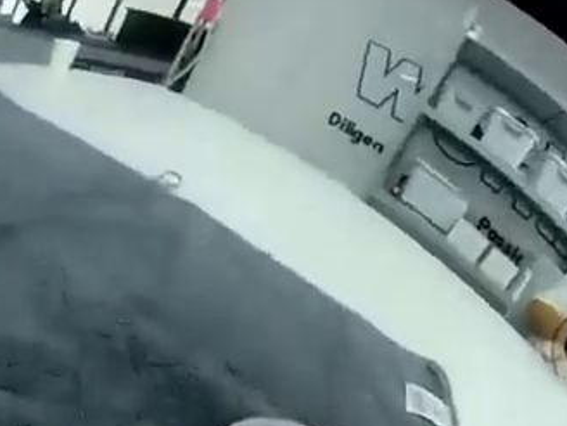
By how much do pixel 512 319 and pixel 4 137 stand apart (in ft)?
5.118

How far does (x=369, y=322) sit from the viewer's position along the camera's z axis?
332mm

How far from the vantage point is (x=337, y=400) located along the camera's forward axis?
8.11 inches

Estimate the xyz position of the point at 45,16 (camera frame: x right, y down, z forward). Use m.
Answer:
(-1.844, -1.821, 2.296)

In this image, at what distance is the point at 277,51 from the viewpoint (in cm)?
268.3

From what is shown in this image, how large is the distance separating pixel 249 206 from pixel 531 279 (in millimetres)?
1295

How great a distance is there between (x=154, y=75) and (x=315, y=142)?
140.4 cm

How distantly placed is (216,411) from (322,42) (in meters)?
2.844

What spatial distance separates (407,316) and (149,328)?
346 mm

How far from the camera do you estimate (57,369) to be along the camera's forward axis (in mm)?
126

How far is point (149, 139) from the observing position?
0.520 m

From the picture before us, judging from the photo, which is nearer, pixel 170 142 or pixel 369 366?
pixel 369 366

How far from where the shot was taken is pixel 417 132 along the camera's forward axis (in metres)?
2.471

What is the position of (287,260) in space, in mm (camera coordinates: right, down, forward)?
(5, 49, 376)

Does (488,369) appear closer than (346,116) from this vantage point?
Yes

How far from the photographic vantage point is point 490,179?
91.01 inches

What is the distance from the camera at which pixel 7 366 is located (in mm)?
111

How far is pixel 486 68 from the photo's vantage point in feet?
6.589

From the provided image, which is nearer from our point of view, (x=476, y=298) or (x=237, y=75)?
(x=476, y=298)

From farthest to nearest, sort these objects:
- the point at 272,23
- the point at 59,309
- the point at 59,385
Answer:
the point at 272,23 > the point at 59,309 > the point at 59,385

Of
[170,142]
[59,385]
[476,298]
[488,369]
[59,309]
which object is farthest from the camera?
[476,298]

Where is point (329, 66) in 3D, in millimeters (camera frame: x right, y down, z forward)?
(368, -1123, 2622)

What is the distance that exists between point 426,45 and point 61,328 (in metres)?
2.845
